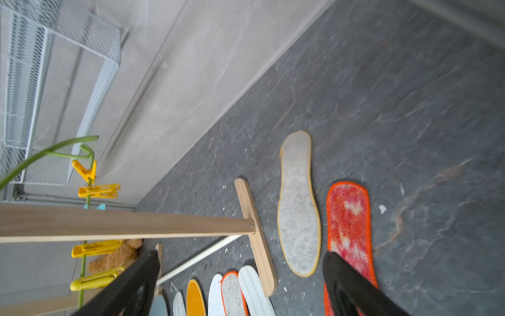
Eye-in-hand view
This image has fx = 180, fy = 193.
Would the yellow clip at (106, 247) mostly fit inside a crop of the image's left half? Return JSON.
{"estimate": "yes"}

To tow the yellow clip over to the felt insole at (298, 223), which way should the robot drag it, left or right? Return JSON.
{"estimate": "right"}

